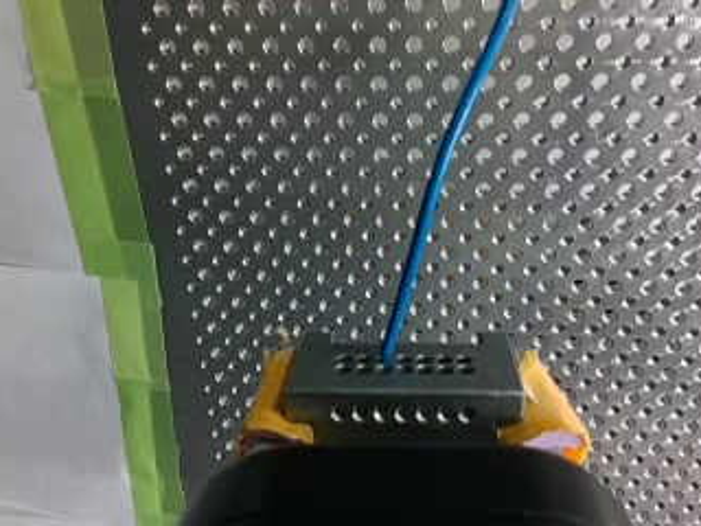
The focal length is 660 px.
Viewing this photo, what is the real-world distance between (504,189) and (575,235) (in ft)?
0.167

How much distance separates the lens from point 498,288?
0.407 m

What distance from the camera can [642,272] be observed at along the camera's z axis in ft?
1.266

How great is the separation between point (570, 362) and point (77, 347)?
1.130 feet

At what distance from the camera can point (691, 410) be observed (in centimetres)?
41.7

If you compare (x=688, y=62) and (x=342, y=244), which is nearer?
(x=688, y=62)

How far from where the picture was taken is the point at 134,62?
39.2cm

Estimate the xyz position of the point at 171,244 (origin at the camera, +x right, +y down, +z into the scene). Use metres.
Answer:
(-0.115, -0.012, 0.436)

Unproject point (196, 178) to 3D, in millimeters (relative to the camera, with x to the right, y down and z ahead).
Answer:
(-94, -52, 415)

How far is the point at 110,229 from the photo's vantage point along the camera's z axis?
1.444 feet

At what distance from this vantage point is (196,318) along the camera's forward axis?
0.457 m

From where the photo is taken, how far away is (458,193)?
0.387 m

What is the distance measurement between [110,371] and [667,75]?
1.347ft

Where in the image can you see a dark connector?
(404, 371)

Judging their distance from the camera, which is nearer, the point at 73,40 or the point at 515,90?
the point at 515,90

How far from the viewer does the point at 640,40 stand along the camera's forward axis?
0.337m

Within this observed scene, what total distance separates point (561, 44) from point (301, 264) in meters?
0.200
